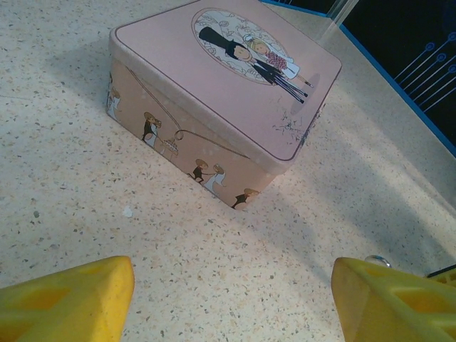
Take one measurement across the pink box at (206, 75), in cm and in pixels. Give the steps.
Physical size ≈ 17.6 cm
Endpoints: (133, 22), (302, 146)
Apparent size = sqrt((302 - 133)^2 + (146 - 22)^2) = 210 px
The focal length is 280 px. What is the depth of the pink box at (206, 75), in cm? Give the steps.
Depth = focal length * physical size / apparent size = 280 * 17.6 / 210 = 23.5 cm
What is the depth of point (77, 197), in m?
0.219
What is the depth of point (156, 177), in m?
0.258
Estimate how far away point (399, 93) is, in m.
0.658
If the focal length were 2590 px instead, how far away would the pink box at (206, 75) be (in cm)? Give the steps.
Depth = focal length * physical size / apparent size = 2590 * 17.6 / 210 = 217.1 cm
